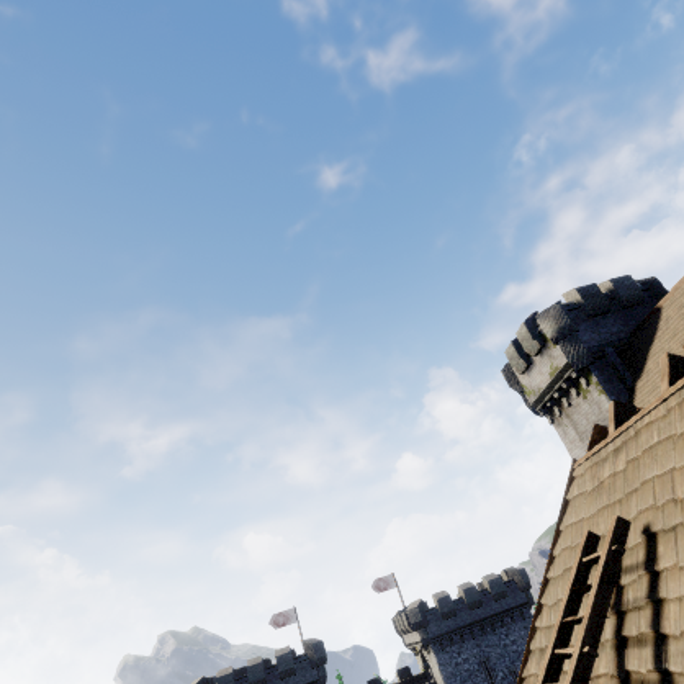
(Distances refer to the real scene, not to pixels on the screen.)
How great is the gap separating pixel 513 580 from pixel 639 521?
48975mm

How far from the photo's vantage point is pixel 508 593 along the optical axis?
156 ft

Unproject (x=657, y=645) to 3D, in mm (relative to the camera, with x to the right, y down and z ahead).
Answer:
(2761, 2679, 4548)

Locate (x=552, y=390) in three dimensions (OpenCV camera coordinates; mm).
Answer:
(12192, 2918, 30524)

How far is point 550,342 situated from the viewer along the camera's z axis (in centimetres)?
2930

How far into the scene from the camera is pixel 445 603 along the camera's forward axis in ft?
152

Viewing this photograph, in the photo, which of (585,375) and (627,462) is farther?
(585,375)

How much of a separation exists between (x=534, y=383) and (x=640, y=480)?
2770cm

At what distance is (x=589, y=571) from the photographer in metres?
5.64

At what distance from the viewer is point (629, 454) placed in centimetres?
595

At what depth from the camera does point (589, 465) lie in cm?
696

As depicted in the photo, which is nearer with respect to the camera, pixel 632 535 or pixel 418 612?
pixel 632 535

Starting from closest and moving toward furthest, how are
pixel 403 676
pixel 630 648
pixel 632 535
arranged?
pixel 630 648 < pixel 632 535 < pixel 403 676

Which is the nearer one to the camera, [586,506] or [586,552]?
[586,552]

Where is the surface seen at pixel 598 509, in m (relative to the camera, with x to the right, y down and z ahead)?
(3.13, 2.08, 6.39)

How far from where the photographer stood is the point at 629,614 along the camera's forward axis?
16.8 ft

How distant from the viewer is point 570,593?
18.1 ft

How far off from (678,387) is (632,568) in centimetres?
189

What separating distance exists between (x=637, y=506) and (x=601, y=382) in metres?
24.0

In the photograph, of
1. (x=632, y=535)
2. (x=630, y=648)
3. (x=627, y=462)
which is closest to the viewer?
(x=630, y=648)

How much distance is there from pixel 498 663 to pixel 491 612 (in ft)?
13.0

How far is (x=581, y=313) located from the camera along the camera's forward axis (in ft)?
94.7

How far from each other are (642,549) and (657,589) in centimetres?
51
